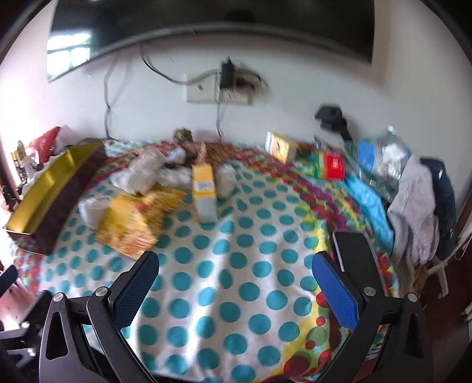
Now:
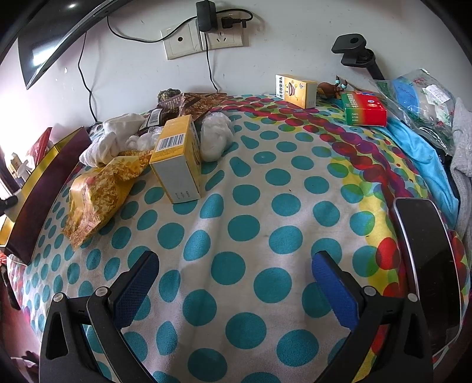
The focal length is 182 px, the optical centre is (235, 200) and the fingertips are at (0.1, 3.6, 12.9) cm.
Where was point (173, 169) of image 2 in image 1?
[207, 204]
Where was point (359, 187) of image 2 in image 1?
[312, 223]
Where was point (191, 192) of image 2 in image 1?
[214, 218]
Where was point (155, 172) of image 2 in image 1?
[194, 204]
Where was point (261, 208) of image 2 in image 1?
[254, 231]
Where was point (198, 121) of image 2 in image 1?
[215, 170]
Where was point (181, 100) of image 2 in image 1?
[201, 149]
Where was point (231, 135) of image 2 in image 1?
[236, 183]
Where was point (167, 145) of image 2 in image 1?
[202, 188]
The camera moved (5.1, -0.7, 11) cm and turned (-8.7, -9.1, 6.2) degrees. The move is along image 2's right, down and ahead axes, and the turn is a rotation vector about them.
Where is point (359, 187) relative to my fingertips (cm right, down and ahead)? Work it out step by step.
Match in image 1: (312, 223)
Lens distortion: too large to triangulate
Depth by eye ≈ 14.7 cm
Right of the camera ≈ 12.1 cm
Down from the camera ≈ -1.2 cm
Offset = (right, down, depth) - fingertips = (12.1, -1.2, 14.7) - (0.1, 3.6, 12.9) = (12.0, -4.8, 1.8) cm
Between the fingers? no
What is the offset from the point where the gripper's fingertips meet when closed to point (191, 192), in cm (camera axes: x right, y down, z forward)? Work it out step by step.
Match in image 1: (214, 218)
Lens distortion: small
Without the rotation = (214, 218) rotated by (8.7, 9.1, -6.2) degrees = (244, 191)
Shift in x = 244 - 191 = 53 px
Pixels from centre = 244 - 235 = 9 px
Depth = (focal length × move right - pixels from centre × move ahead) / shift = (182 × 5.1 - 9 × 11) / 53 = (928.2 - 99) / 53 = 829.2 / 53 = 15.6 cm
Right of the camera = (x - centre x) × depth / focal length = (191 - 235) × 15.6 / 182 = -3.8 cm
Down from the camera = (y - centre y) × depth / focal length = (192 - 200) × 15.6 / 182 = -0.7 cm
Offset = (right, down, depth) - fingertips = (-3.8, -0.7, 15.6) - (0.1, 3.6, 12.9) = (-3.9, -4.3, 2.7) cm
Between the fingers? no
